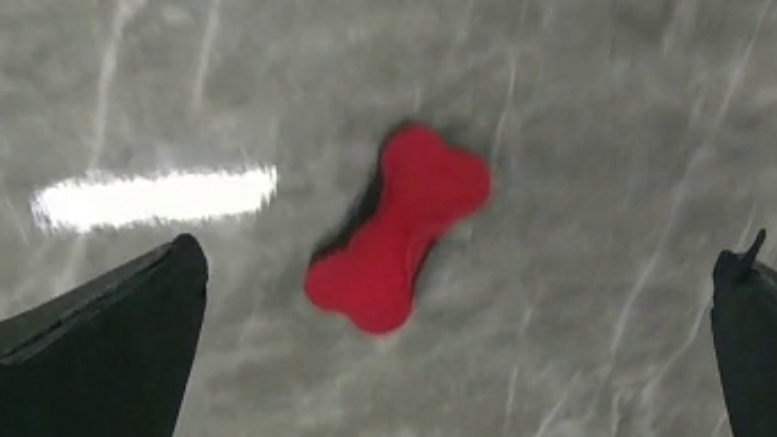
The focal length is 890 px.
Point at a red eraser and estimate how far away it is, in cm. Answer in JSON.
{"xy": [431, 184], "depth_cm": 29.5}
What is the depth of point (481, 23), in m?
0.305
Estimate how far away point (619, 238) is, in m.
0.330
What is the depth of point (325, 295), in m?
0.302
